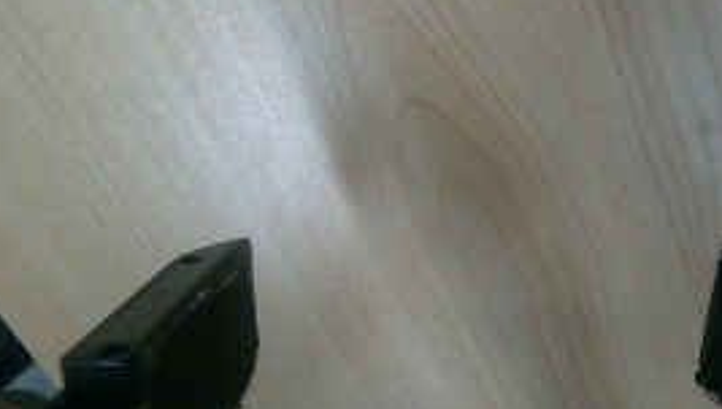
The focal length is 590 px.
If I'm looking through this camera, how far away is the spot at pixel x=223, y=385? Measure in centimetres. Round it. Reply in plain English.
Roughly 9 cm.
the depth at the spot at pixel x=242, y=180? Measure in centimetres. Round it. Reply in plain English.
About 15 cm.
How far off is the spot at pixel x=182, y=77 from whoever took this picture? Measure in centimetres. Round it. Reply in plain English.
I'd estimate 14 cm.
